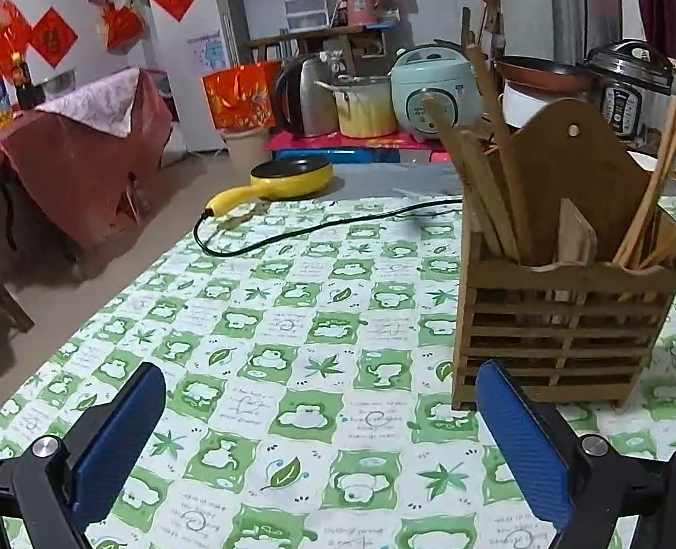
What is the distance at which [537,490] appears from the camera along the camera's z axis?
7.0cm

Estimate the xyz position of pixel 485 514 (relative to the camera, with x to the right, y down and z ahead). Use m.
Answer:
(0.085, 0.138, 0.179)

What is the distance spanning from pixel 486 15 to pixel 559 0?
1.529 ft

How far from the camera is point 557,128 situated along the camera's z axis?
19.6cm

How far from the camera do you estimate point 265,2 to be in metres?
2.00

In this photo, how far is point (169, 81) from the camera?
2.18 m

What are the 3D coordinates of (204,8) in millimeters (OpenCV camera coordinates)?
(-783, -1584, 1804)

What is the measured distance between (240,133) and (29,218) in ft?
4.18

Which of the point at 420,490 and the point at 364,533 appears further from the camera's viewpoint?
the point at 420,490

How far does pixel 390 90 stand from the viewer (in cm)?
85.2

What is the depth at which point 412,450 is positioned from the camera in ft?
0.74

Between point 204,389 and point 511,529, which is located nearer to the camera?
point 511,529

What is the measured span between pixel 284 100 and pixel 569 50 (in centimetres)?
179.4

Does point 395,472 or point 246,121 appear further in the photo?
point 246,121

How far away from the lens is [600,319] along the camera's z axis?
19.3cm

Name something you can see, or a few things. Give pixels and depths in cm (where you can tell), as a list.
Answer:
- black cord (317, 227)
- green-and-white checked tablecloth (289, 332): 33.6 cm
- slatted wooden utensil holder (564, 325): 20.0 cm
- yellow electric pan (285, 181): 62.4 cm

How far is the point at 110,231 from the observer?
164.1cm

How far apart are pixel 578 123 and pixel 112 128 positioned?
167.7 cm
